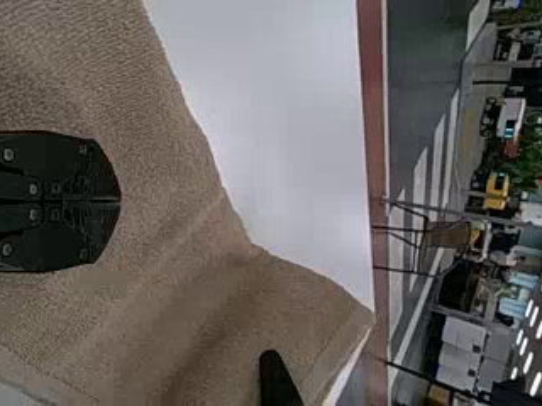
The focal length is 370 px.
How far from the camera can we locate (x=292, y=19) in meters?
0.34

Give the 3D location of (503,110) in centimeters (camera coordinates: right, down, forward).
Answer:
(462.1, -184.4, 763.1)

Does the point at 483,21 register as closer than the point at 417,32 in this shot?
No

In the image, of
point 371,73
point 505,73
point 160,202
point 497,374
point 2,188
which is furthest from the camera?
point 497,374

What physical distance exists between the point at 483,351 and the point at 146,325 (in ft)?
28.80

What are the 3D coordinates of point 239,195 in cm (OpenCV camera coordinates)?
(-2.8, -0.7, 32.1)

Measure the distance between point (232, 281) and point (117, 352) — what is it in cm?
10.1

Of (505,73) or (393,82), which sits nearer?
(393,82)

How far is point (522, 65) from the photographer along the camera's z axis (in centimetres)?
567.3

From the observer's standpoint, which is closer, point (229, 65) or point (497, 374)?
point (229, 65)

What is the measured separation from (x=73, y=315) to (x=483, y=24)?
25.422 ft

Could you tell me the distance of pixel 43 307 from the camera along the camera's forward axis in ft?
0.56

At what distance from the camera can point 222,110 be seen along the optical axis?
283mm

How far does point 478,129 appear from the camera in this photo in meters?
7.68

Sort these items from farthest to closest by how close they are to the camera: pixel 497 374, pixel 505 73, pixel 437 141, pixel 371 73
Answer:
pixel 497 374
pixel 505 73
pixel 437 141
pixel 371 73

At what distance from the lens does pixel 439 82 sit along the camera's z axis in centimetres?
452.9

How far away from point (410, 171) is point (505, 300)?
6290 mm

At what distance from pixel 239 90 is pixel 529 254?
10.36 meters

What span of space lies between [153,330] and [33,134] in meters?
0.14

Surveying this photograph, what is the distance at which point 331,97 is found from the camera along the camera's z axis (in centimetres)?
43.5

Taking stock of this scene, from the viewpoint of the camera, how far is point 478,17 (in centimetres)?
587.9

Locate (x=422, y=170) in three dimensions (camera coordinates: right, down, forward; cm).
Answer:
(181.6, -39.9, 456.9)

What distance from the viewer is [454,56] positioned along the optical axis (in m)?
4.98
